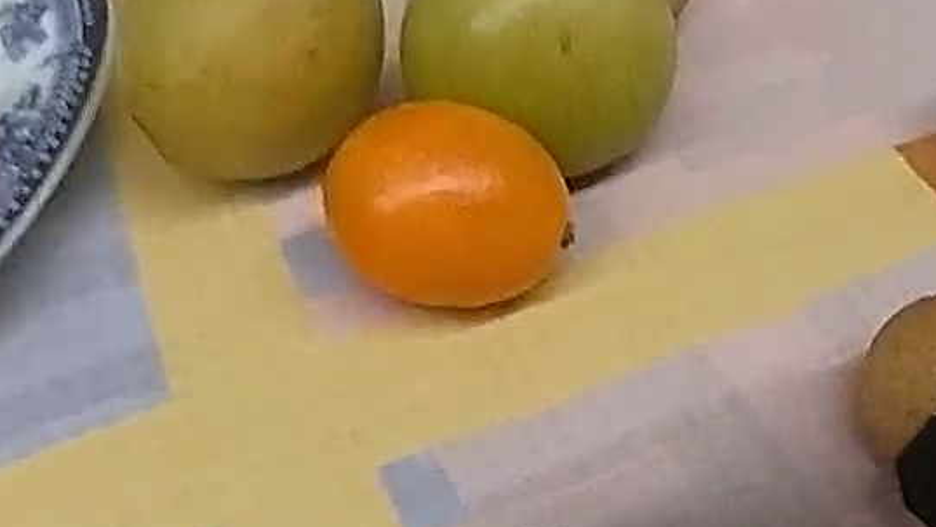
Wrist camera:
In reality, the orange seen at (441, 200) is 4 centimetres wide.
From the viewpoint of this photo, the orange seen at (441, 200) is 16 centimetres away.
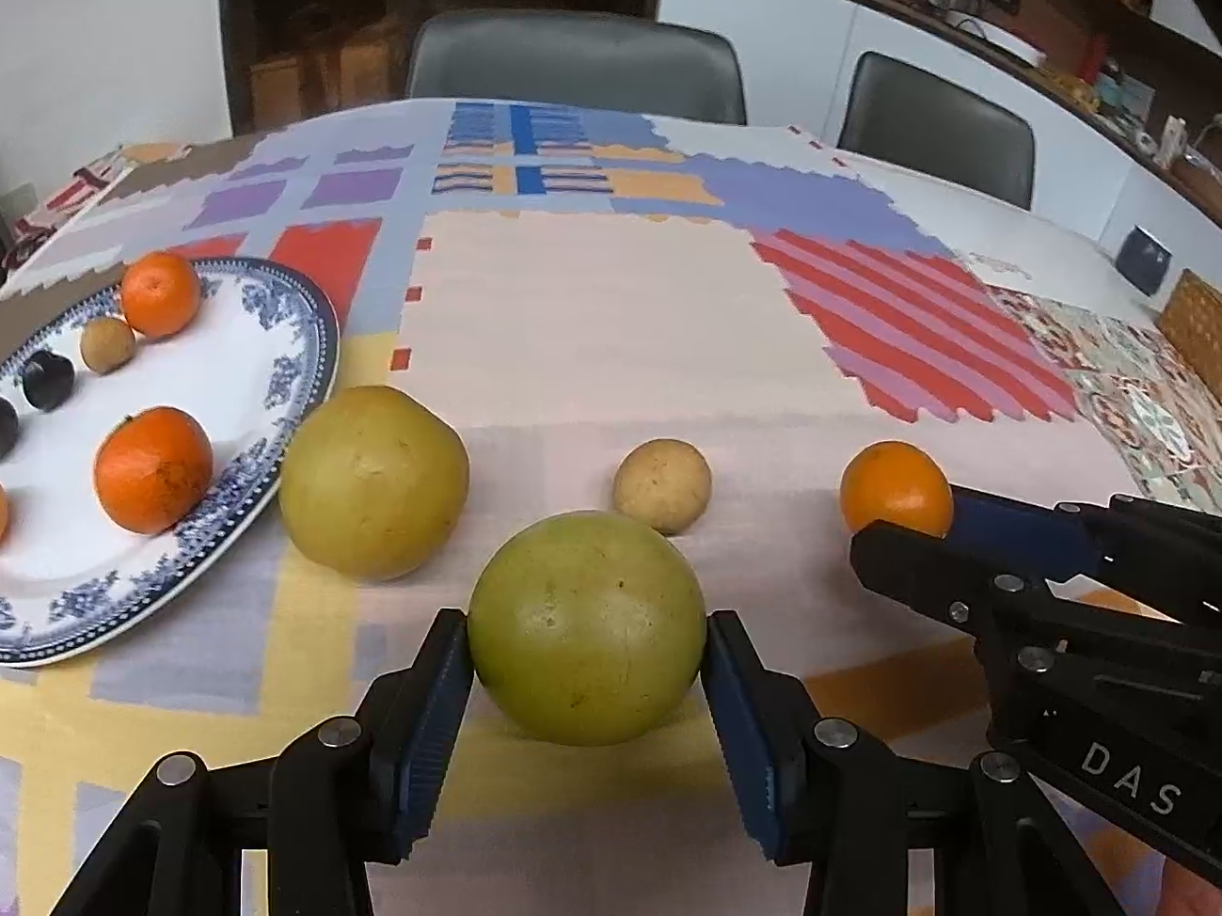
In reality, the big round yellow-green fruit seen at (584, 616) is 4 centimetres wide.
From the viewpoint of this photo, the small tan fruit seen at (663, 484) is 16 centimetres away.
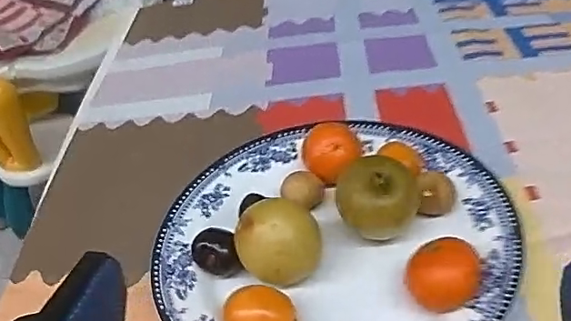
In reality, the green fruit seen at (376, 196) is 5 centimetres wide.
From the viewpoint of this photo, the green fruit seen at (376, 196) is 30 centimetres away.
